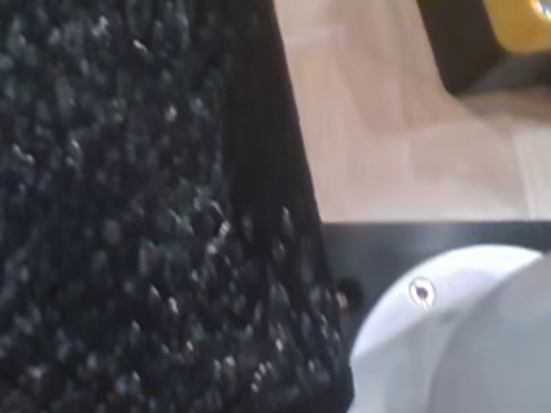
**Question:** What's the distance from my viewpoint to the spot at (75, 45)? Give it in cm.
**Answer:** Approx. 27.3 cm.

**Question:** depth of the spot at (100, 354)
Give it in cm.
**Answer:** Approx. 24.8 cm.

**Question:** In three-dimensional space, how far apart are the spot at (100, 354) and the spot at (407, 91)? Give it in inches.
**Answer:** Approx. 7.7 in.

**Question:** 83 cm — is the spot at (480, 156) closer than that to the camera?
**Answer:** Yes.

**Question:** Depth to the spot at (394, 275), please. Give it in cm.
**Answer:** Approx. 38.3 cm.

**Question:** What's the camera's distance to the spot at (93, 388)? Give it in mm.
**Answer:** Approx. 246 mm.

